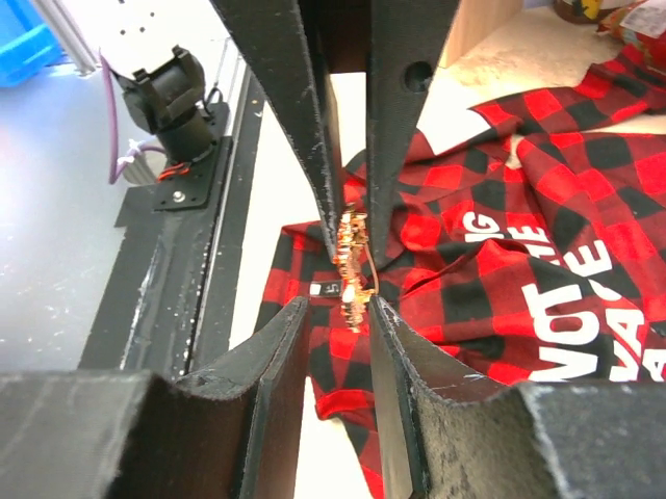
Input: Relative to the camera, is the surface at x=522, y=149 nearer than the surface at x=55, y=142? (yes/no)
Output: Yes
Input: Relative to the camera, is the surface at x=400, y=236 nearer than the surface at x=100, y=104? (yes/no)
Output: Yes
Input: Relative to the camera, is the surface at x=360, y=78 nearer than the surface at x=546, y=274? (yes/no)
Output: No
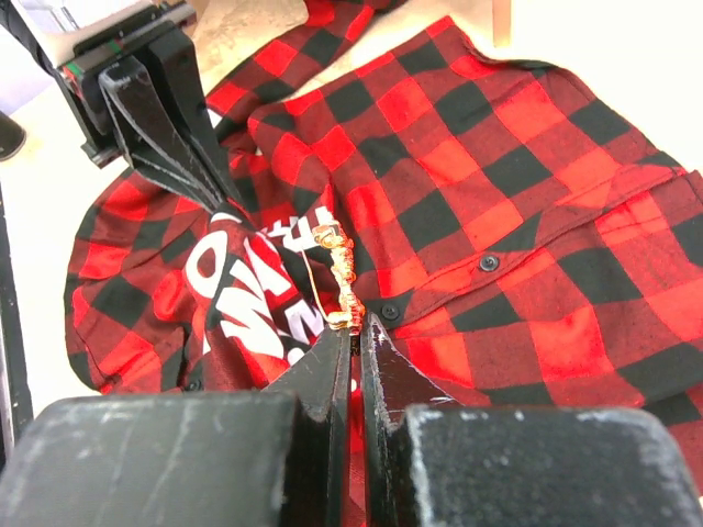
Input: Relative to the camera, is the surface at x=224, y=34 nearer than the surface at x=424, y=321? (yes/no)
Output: No
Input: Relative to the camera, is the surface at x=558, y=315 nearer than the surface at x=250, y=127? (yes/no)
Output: Yes
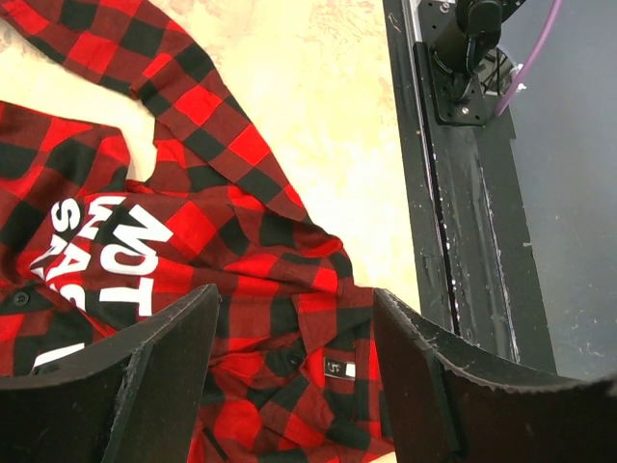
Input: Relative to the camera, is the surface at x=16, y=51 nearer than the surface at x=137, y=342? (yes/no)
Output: No
